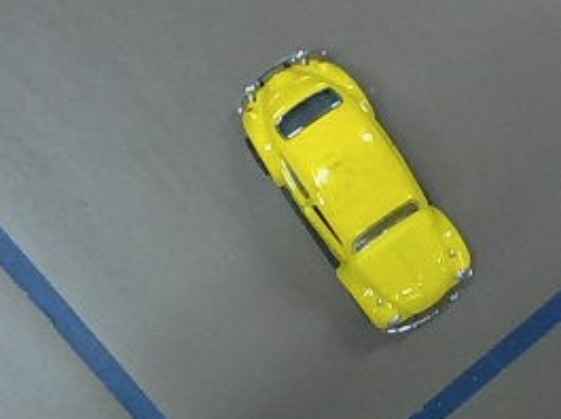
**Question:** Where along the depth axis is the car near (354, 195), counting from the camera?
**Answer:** 35.3 cm.

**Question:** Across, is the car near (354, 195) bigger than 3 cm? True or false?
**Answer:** True.

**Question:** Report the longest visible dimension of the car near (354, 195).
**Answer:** 10.8 cm.

